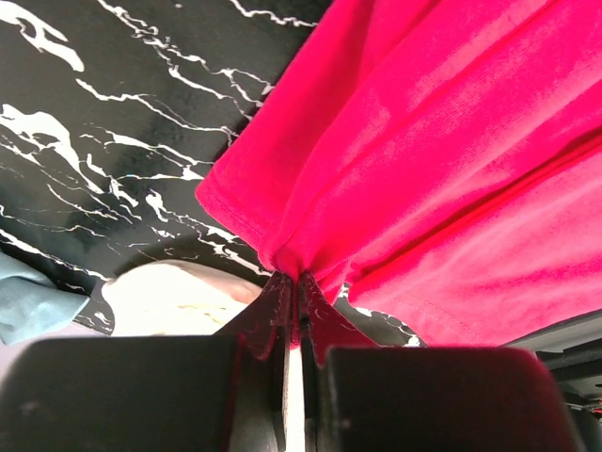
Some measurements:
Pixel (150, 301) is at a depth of 27.4 centimeters.
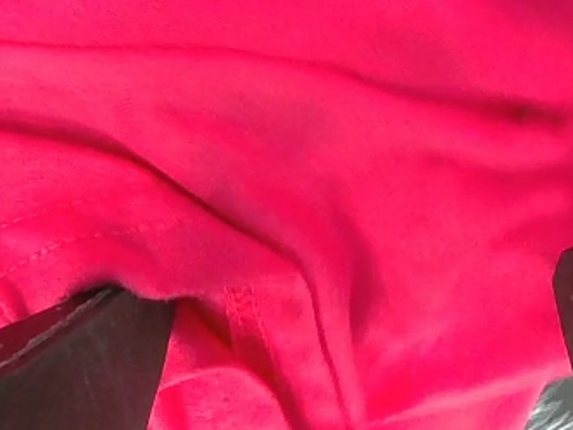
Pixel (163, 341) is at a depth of 14.5 centimeters.
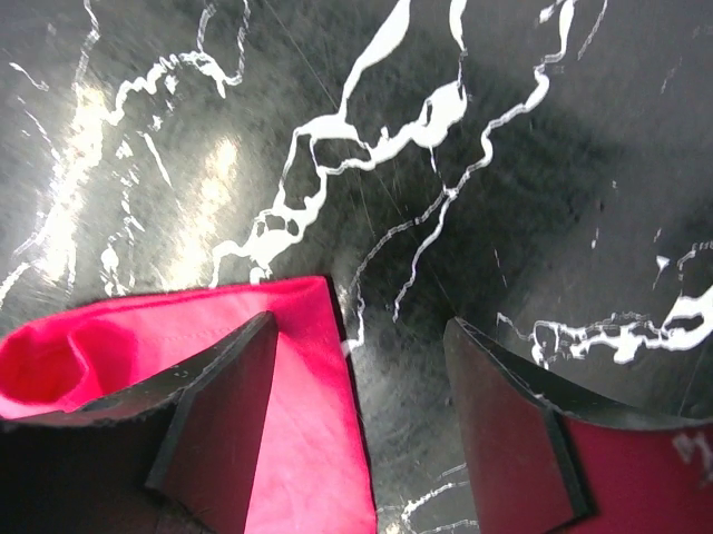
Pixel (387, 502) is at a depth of 17.8 centimeters.
